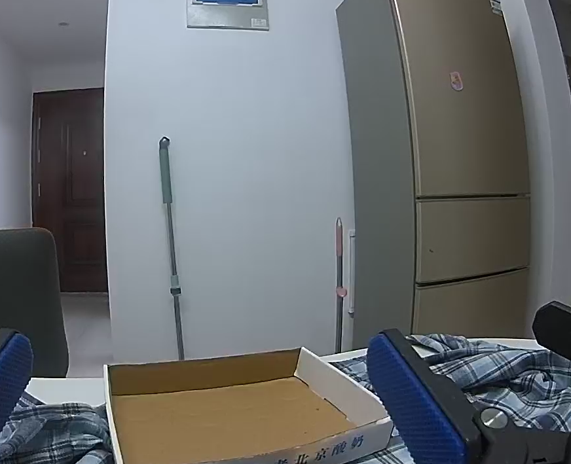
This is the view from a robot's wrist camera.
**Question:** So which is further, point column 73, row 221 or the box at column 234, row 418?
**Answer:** point column 73, row 221

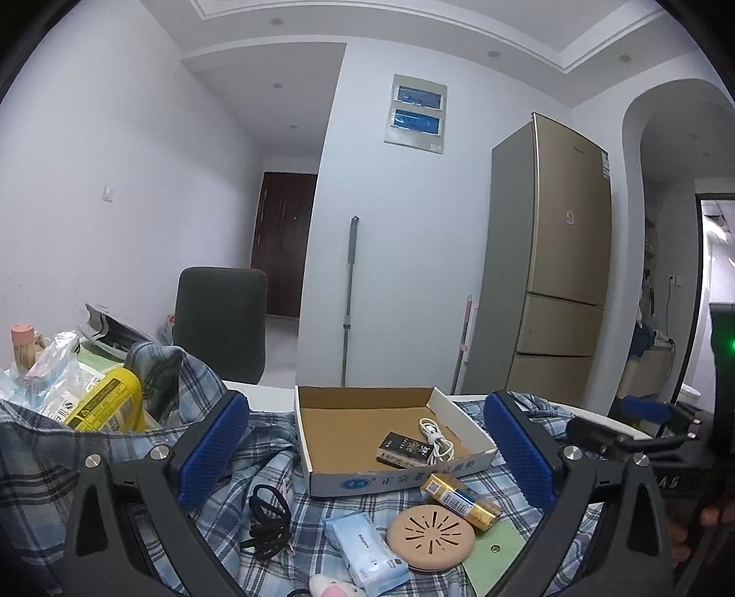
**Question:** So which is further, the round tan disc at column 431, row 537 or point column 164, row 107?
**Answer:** point column 164, row 107

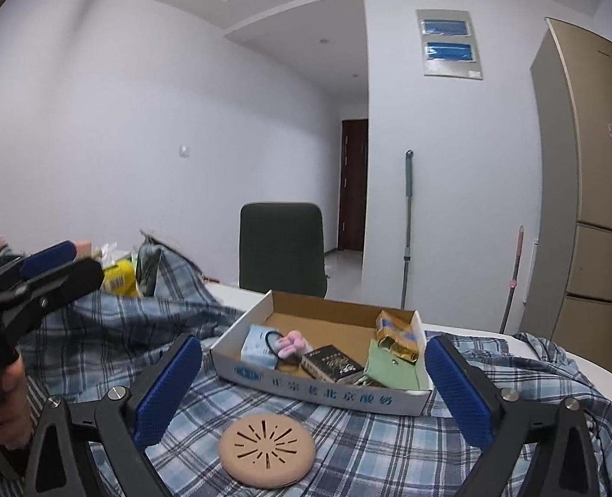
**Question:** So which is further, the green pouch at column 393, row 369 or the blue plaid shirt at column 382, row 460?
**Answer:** green pouch

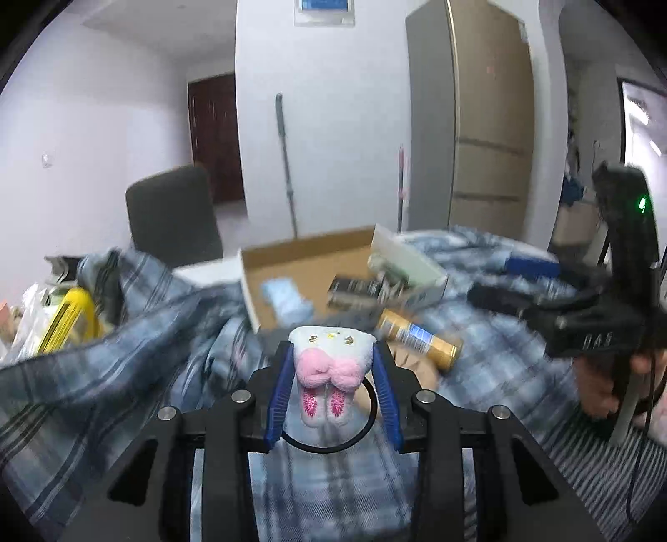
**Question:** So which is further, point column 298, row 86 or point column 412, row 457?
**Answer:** point column 298, row 86

